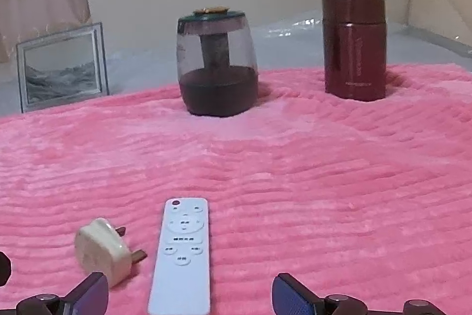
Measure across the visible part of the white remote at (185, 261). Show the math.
Real size ≈ 3.9 cm
Opposite edges: (156, 261), (209, 261)
Size in the image = 209 − 156 = 53 px
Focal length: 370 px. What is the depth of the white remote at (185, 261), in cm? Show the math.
Distance = focal length × real size / size in the image = 370 × 3.9 / 53 = 27.2 cm
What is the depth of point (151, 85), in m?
0.75
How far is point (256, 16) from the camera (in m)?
1.18
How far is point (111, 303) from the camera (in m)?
0.26
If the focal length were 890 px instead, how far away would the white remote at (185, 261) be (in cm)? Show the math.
Distance = focal length × real size / size in the image = 890 × 3.9 / 53 = 65.5 cm
